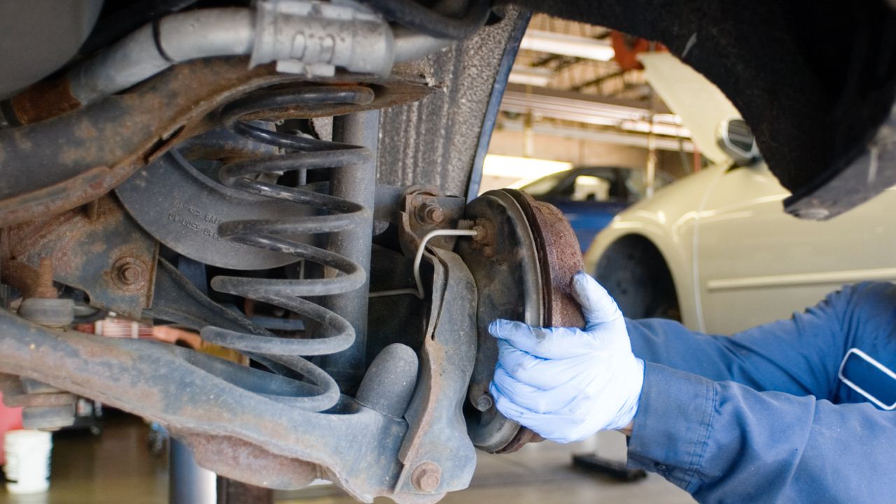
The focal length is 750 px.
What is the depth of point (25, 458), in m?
2.937
